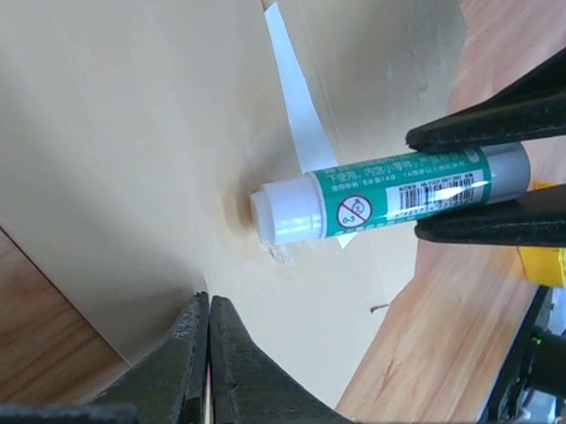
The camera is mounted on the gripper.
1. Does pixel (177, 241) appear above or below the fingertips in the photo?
Above.
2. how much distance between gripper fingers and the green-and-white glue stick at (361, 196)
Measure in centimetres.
5.1 cm.
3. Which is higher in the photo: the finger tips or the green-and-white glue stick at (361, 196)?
The green-and-white glue stick at (361, 196).
